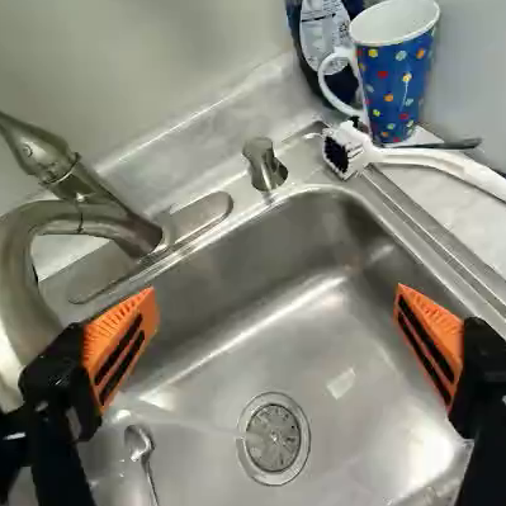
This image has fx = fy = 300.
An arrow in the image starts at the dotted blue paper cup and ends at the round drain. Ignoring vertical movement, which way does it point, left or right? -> left
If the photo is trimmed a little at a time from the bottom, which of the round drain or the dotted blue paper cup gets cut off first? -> the round drain
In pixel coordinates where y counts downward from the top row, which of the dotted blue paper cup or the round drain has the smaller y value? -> the dotted blue paper cup
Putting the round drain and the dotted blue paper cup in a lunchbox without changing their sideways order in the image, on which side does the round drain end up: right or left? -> left
